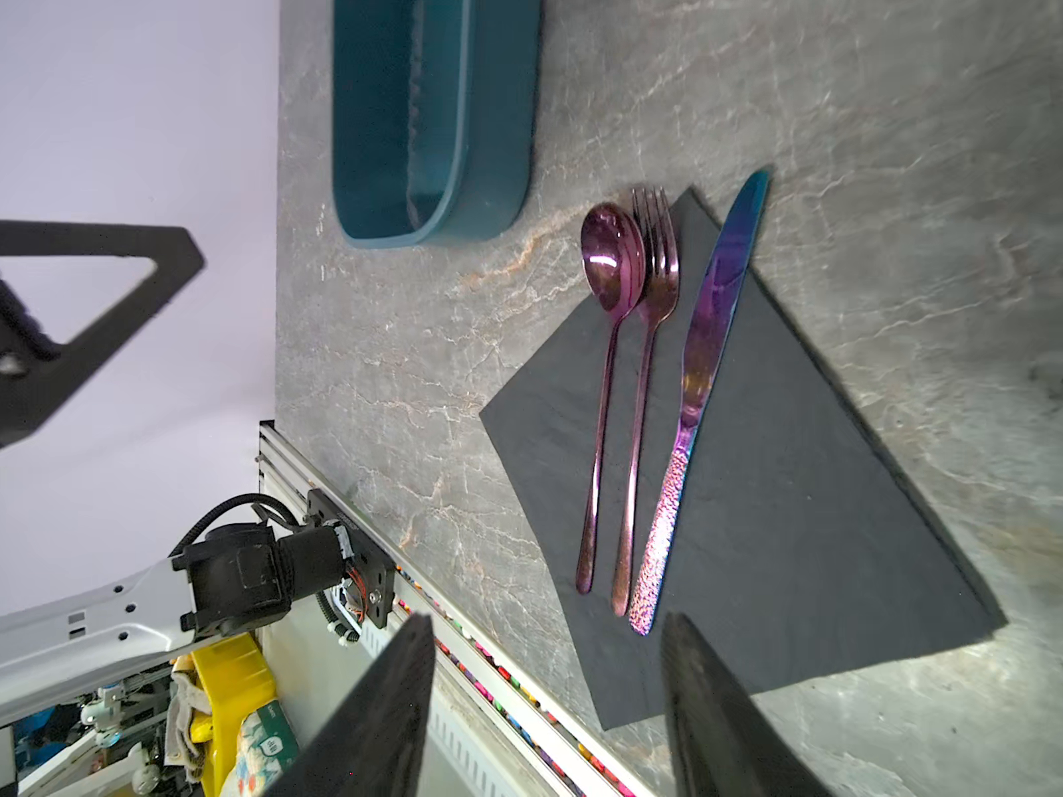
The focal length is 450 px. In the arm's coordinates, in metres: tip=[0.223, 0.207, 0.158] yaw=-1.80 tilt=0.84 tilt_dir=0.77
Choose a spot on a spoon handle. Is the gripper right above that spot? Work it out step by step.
Spoon handle: pixel (594, 491)
Going straight down, the gripper lands at: (761, 491)
Offset right in the image ~ -0.092 m
Offset up in the image ~ -0.016 m
Image right, in the arm's axes = (cos(yaw), sin(yaw)) = (cos(-1.80), sin(-1.80)) = (-0.227, -0.974)
Image up, in the arm's axes = (-sin(yaw), cos(yaw)) = (0.974, -0.227)
Move = offset right * image right + offset up * image up = -0.092 * (-0.227, -0.974) + (-0.016) * (0.974, -0.227) = (0.005, 0.093) m
Target = tip + move = (0.223, 0.207) + (0.005, 0.093) = (0.228, 0.300) m
Length of the move = sqrt(0.005**2 + 0.093**2) = 0.093 m
Lined up (within 0.02 m)? 0.093 >= 0.02, so no
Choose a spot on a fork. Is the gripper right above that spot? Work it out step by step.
Fork: pixel (652, 214)
Going straight down, the gripper lands at: (761, 491)
Offset right in the image ~ -0.056 m
Offset up in the image ~ 0.126 m
Image right, in the arm's axes = (cos(yaw), sin(yaw)) = (cos(-1.80), sin(-1.80)) = (-0.227, -0.974)
Image up, in the arm's axes = (-sin(yaw), cos(yaw)) = (0.974, -0.227)
Move = offset right * image right + offset up * image up = -0.056 * (-0.227, -0.974) + 0.126 * (0.974, -0.227) = (0.135, 0.026) m
Target = tip + move = (0.223, 0.207) + (0.135, 0.026) = (0.358, 0.233) m
Length of the move = sqrt(0.135**2 + 0.026**2) = 0.137 m
Lined up (within 0.02 m)? 0.137 >= 0.02, so no
